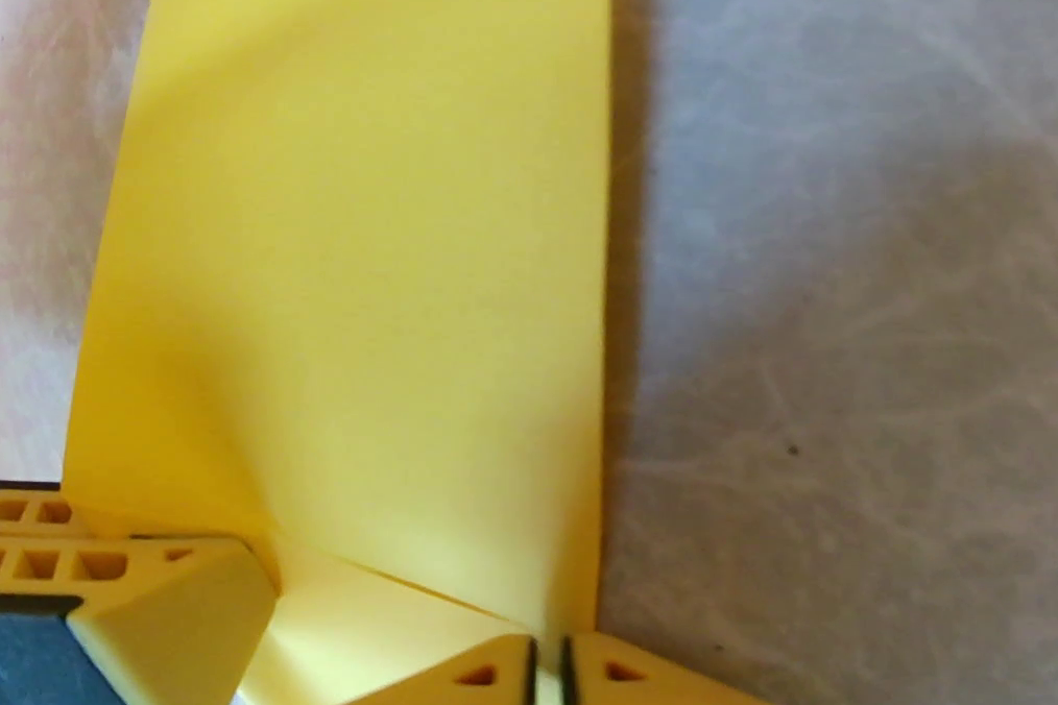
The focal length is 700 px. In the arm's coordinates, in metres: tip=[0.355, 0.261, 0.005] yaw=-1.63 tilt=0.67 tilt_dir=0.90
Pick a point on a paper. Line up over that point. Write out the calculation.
Paper: at (346, 317)
Going straight down, the gripper lands at: (562, 631)
Error right in the picture ≈ -0.032 m
Error up in the picture ≈ 0.044 m
Picture right, in the arm's axes = (cos(yaw), sin(yaw)) = (cos(-1.63), sin(-1.63)) = (-0.059, -0.998)
Picture up, in the arm's axes = (-sin(yaw), cos(yaw)) = (0.998, -0.059)
Move = error right × picture right + error up × picture up = -0.032 × (-0.059, -0.998) + 0.044 × (0.998, -0.059) = (0.046, 0.029) m
New position = tip + move = (0.355, 0.261) + (0.046, 0.029) = (0.401, 0.290) m
Distance to move = √(0.046² + 0.029²) = 0.054 m
Lined up already (within 0.02 m)? 0.054 ≥ 0.02, so no
